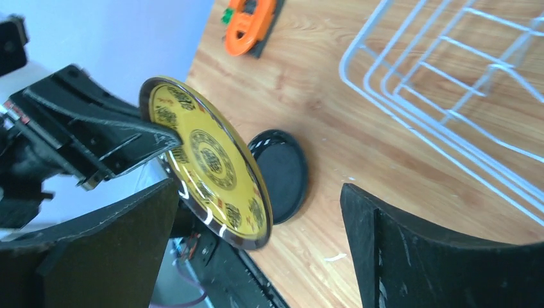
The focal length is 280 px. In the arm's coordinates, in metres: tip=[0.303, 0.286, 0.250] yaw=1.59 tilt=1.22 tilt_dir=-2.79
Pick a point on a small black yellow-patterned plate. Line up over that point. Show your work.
Small black yellow-patterned plate: at (214, 168)
Spot straight below the gripper: (402, 198)
Offset right in the image ≈ -0.077 m
Offset up in the image ≈ 0.021 m
Image right, in the arm's axes = (cos(yaw), sin(yaw)) = (cos(1.59), sin(1.59)) = (-0.019, 1.000)
Image up, in the arm's axes = (-sin(yaw), cos(yaw)) = (-1.000, -0.019)
Move = offset right × image right + offset up × image up = -0.077 × (-0.019, 1.000) + 0.021 × (-1.000, -0.019) = (-0.020, -0.077) m
Goal = tip + move = (0.303, 0.286) + (-0.020, -0.077) = (0.283, 0.209) m
Length of the move = √((-0.020)² + (-0.077)²) = 0.080 m
Lined up to begin with (within 0.02 m)? 0.080 ≥ 0.02, so no
